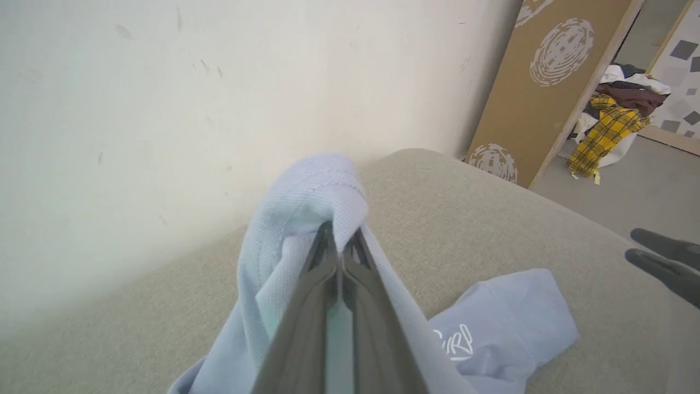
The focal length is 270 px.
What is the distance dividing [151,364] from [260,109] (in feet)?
1.181

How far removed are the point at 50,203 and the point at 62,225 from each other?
0.120 ft

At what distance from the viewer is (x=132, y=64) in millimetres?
311

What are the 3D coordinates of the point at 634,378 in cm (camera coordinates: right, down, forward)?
(28.8, 18.8, 24.7)

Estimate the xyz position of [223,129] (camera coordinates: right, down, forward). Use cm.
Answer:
(-19.5, -9.7, 42.4)

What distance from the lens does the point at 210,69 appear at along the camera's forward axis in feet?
1.206

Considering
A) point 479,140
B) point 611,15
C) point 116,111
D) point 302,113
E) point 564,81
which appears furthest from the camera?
point 479,140

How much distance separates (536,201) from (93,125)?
26.35 inches

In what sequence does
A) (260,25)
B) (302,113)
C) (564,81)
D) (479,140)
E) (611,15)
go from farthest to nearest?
(479,140) → (564,81) → (611,15) → (302,113) → (260,25)

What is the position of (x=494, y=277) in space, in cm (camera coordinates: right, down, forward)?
(16.8, 9.9, 30.6)

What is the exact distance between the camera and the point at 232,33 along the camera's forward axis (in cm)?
36.1

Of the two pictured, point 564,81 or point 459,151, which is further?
point 459,151

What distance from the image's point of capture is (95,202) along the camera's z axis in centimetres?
36.0

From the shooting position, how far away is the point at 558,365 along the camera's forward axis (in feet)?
0.842

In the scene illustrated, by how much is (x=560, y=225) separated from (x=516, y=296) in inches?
8.70

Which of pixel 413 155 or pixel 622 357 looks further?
pixel 413 155

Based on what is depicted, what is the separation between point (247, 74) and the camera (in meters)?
0.403

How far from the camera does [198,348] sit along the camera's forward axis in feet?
0.819

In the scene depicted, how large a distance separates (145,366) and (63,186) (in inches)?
10.18

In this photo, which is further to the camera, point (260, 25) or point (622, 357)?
point (260, 25)

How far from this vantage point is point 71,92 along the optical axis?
288 millimetres

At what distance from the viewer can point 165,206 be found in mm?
425

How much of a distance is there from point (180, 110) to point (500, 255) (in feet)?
1.574
